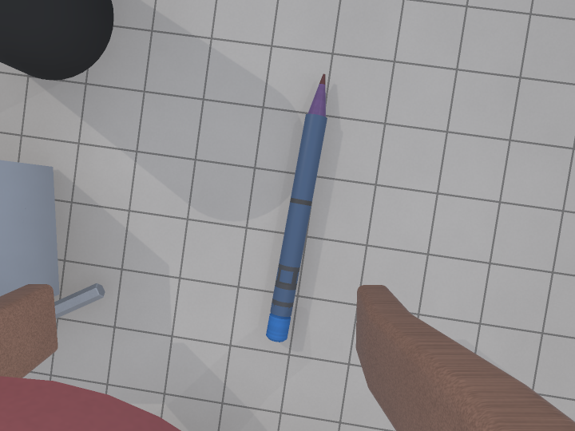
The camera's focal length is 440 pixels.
The depth at the hex key at pixel <78, 299> is 7 inches.
Looking through the camera, the pen at pixel <298, 217> is about 6 inches away.
The distance from the camera to the spot at pixel <334, 134> is 7 inches.
